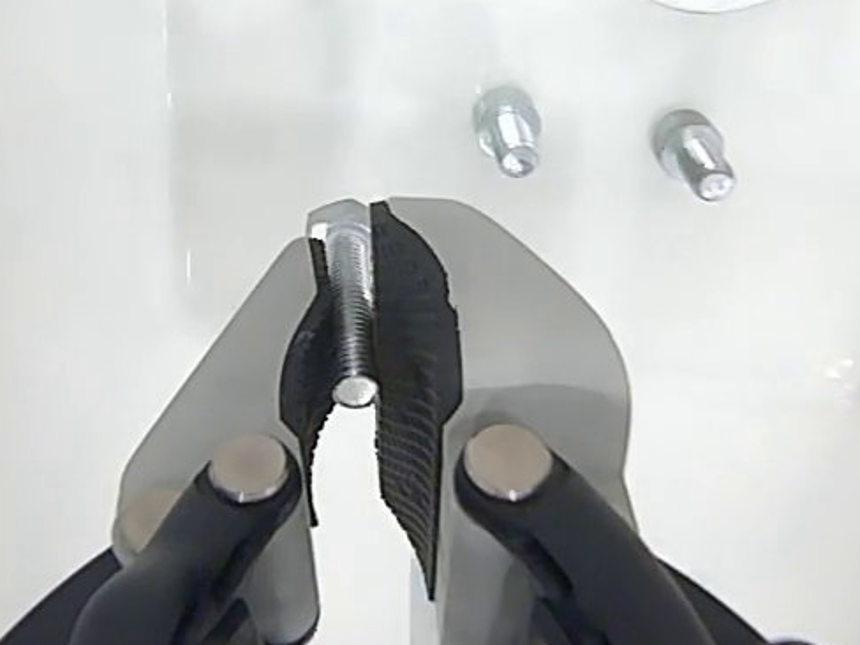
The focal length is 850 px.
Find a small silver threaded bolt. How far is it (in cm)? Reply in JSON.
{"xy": [346, 229], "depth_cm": 12.2}
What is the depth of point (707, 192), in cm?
15.9
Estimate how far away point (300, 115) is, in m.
0.169
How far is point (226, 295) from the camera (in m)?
0.192
